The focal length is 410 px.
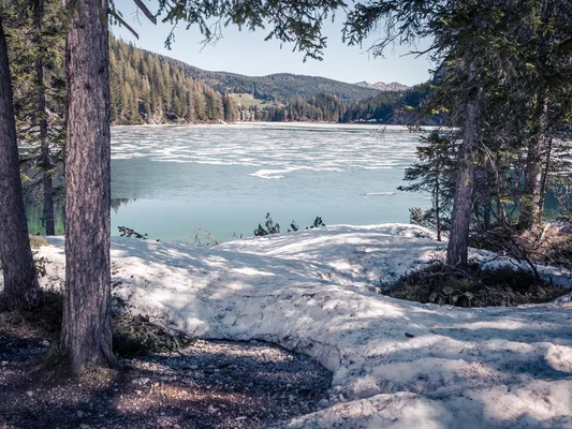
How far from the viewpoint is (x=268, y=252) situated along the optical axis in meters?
13.4

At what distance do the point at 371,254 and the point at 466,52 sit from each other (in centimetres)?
603

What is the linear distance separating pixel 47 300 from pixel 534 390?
5938 millimetres

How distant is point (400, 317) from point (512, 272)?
514 cm

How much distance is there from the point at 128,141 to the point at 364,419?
59063 mm

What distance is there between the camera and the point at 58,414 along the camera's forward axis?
362 centimetres

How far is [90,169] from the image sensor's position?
3.88m

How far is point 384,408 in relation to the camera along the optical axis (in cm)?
329

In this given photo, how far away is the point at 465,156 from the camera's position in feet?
28.1

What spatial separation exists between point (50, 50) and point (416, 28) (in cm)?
1013

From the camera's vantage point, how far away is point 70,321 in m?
4.19

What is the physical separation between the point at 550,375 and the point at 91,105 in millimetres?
4916

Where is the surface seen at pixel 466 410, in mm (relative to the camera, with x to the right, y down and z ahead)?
(1365, 1486, 3122)

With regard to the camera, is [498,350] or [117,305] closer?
[498,350]

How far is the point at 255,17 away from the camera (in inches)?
234

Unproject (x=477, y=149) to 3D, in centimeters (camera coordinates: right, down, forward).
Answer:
(391, -133, 845)

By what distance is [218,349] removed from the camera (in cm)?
561

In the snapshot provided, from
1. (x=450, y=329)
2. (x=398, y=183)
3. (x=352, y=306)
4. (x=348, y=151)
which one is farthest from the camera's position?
(x=348, y=151)

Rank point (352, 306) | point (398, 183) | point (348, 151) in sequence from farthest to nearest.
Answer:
point (348, 151) > point (398, 183) > point (352, 306)

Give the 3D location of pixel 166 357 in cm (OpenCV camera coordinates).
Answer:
(-152, 183, 513)

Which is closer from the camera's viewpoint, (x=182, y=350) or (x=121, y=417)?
(x=121, y=417)

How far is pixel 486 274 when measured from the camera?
924 centimetres

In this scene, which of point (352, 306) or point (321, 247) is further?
point (321, 247)
